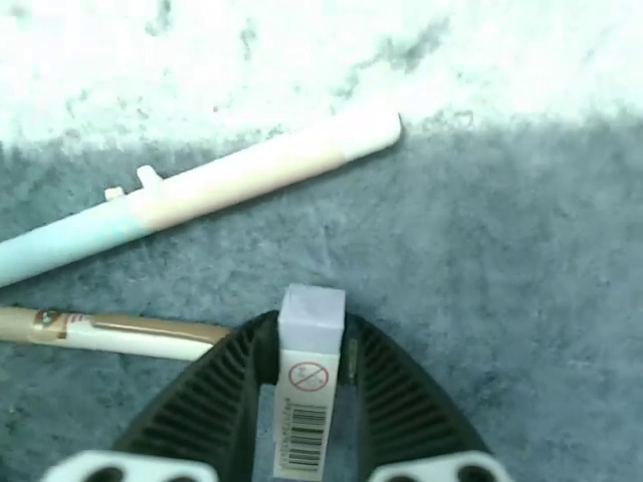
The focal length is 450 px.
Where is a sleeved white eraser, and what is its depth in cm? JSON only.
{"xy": [305, 387], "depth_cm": 12.2}
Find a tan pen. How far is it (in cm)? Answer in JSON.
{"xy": [111, 332], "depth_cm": 13.7}
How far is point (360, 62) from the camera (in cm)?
11.2
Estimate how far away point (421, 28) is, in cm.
10.8
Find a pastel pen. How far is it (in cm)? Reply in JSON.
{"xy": [230, 186], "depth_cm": 11.6}
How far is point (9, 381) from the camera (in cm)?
15.7
